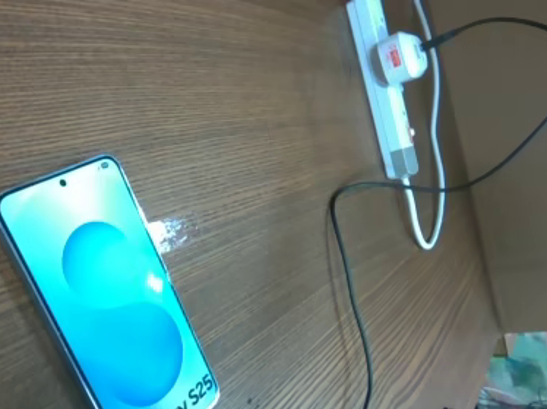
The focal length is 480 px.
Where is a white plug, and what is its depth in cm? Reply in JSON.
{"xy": [404, 63], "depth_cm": 49.2}
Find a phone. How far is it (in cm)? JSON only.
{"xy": [69, 219], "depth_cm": 21.2}
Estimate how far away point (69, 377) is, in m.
0.210
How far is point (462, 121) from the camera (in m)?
0.807
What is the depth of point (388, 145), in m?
0.535
